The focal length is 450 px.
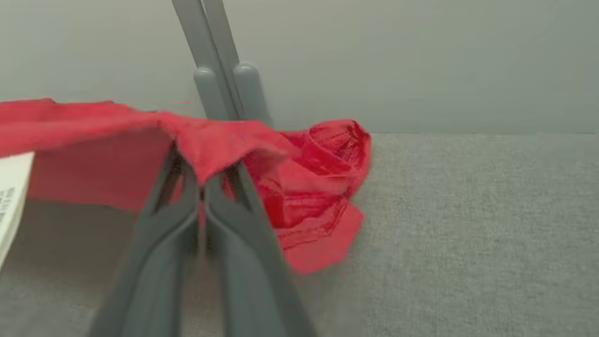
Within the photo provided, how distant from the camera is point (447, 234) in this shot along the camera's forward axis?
29.4 centimetres

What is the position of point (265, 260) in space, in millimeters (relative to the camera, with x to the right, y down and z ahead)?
(-5, 14, 72)

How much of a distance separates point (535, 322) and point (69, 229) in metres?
0.29

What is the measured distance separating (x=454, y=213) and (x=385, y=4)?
0.36 metres

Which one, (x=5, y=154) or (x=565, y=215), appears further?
(x=565, y=215)

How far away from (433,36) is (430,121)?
145 mm

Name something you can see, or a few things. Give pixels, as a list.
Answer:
- crumpled red cloth (322,192)

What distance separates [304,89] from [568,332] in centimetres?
50.6

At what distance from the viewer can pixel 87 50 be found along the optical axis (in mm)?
697

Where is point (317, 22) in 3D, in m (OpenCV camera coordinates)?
(0.027, -0.195, 0.615)

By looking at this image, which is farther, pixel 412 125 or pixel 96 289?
pixel 412 125

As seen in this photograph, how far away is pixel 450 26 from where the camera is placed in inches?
23.51

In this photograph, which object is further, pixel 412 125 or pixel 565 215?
pixel 412 125

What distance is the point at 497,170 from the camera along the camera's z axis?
331 millimetres

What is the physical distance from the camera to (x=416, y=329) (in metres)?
0.26

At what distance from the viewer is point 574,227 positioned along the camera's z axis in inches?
11.41

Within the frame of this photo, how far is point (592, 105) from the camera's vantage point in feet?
2.17

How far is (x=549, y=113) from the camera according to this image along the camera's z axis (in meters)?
0.68
